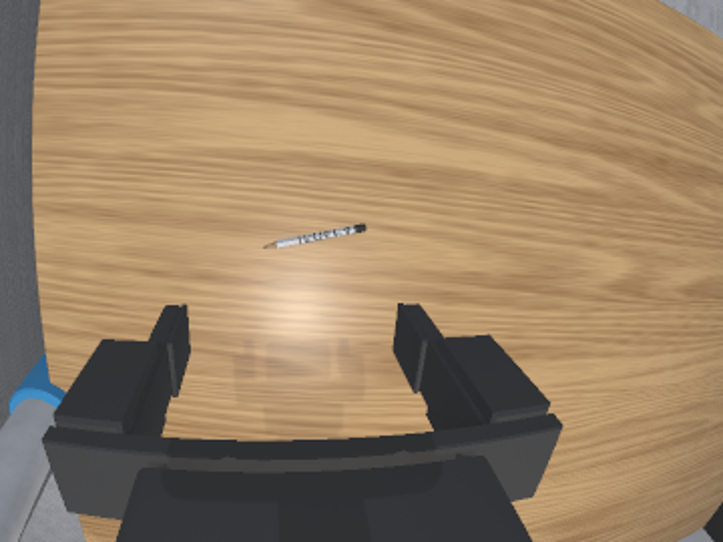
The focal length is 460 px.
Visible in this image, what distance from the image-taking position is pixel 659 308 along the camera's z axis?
0.552 m

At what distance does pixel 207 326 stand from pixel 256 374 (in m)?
0.073

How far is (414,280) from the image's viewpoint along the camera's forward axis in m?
0.448

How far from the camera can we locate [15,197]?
655mm

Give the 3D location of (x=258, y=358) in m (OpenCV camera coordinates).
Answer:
(-0.101, 0.089, 0.445)

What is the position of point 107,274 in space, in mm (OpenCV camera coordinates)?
(-236, 6, 381)

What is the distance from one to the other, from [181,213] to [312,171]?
0.122 metres

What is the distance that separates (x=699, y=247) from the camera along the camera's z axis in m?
0.536

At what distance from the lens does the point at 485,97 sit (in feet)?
1.303

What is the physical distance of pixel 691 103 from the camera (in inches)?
17.88

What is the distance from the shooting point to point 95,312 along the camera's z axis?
15.44 inches

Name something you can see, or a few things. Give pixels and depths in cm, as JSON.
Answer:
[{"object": "pencil", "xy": [318, 235], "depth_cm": 40.4}]

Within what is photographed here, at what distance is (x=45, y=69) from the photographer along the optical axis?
0.301 metres
